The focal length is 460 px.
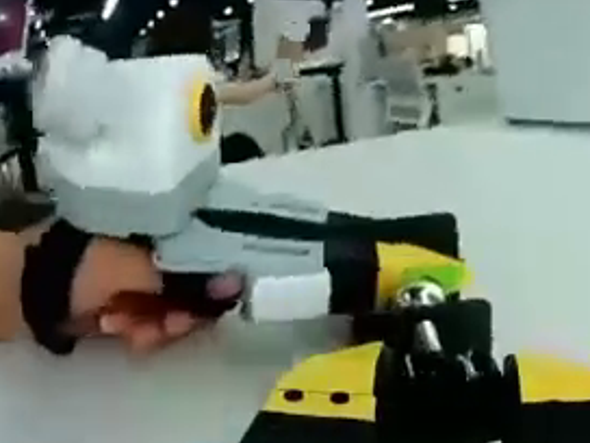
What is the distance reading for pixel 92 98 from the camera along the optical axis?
0.506 ft

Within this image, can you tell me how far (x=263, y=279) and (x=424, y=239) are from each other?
2.86 inches

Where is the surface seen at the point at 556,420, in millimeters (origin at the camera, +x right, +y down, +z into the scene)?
(45, 40, 71)

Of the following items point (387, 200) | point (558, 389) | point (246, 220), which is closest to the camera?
point (558, 389)

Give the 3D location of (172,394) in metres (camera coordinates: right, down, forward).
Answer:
(-0.056, 0.072, 0.180)

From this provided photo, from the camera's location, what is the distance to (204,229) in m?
0.186

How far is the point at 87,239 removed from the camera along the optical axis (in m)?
0.176

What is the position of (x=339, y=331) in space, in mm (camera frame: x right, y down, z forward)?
(19, 52, 215)

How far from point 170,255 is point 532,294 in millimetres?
174

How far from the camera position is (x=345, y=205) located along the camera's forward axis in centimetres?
41.8

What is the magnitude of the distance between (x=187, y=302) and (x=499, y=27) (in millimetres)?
759

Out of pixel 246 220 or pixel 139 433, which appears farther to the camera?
pixel 246 220

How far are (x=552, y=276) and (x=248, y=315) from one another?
0.542ft

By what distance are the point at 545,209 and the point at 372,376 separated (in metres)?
0.292

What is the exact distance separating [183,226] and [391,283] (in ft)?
0.280

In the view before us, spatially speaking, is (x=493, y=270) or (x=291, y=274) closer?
(x=291, y=274)

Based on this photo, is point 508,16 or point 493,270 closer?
point 493,270

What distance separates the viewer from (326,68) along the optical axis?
1896 millimetres

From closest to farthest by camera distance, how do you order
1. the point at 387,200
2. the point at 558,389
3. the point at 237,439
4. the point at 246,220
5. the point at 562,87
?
the point at 558,389, the point at 237,439, the point at 246,220, the point at 387,200, the point at 562,87

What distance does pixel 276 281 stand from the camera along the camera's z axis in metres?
0.169

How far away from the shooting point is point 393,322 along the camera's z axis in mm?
155

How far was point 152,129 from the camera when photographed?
161 millimetres

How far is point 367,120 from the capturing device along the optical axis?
3317mm
